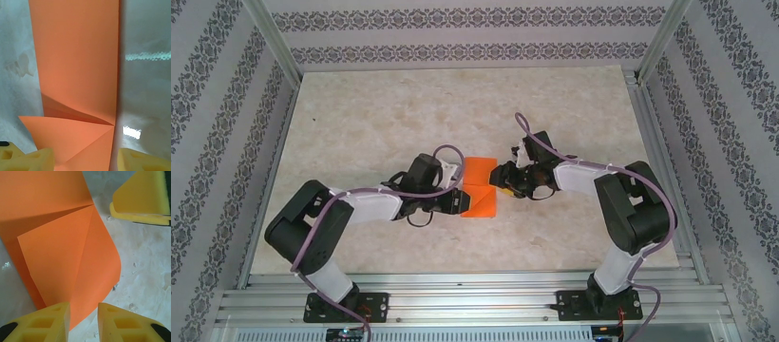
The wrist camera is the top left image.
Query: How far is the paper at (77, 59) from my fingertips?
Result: approx. 6.9 cm
